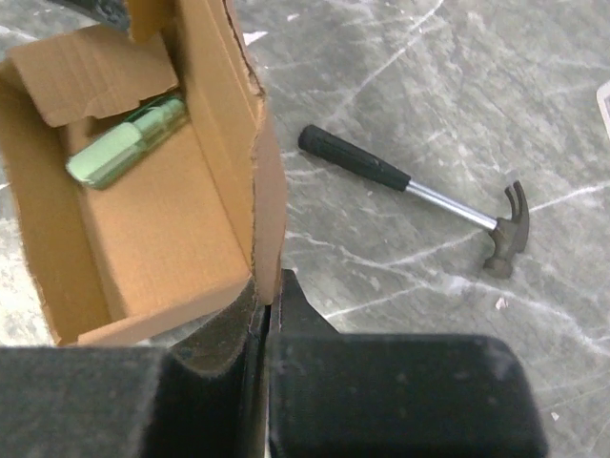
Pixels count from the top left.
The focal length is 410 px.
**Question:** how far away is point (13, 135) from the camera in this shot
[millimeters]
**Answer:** 239 mm.

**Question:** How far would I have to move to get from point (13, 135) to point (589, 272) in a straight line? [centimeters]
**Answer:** Best guess: 38 cm.

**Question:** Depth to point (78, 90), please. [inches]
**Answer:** About 10 in from the camera.

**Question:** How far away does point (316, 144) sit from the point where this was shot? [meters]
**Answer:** Looks like 0.28 m.

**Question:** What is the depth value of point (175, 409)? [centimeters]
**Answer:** Maybe 4 cm.

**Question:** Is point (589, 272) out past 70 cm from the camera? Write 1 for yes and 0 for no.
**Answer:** 0

